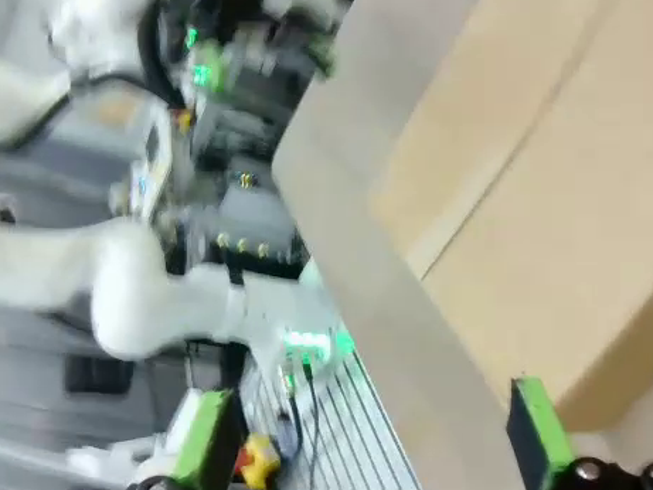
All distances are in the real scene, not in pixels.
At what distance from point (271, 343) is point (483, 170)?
0.556 meters

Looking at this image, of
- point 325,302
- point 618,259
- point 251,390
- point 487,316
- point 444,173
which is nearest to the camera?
point 618,259

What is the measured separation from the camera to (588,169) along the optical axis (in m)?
0.251

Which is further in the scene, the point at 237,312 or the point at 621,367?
the point at 237,312

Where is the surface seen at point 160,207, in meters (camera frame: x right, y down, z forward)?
(-0.697, -0.158, 2.081)

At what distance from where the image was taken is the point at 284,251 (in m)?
2.457

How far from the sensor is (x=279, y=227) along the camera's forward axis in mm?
2455

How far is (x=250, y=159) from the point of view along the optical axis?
2.214m

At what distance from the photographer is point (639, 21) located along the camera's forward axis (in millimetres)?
230

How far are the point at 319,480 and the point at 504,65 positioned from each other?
2.266 ft

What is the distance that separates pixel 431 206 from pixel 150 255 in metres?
0.523

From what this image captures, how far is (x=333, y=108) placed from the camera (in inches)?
29.74

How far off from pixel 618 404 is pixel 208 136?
6.619 ft

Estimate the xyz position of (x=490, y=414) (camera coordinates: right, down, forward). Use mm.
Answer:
(132, 137, 386)

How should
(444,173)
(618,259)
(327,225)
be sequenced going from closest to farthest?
(618,259) → (444,173) → (327,225)

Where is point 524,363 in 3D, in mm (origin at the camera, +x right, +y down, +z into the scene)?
(102, 61, 246)

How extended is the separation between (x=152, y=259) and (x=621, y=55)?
66.4 cm

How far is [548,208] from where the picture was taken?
27.1 centimetres

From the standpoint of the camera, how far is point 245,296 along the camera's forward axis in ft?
2.531

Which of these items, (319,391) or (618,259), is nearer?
(618,259)

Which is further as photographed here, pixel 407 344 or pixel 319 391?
pixel 319 391

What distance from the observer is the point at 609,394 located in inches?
9.73

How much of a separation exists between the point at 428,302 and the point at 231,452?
0.375 meters
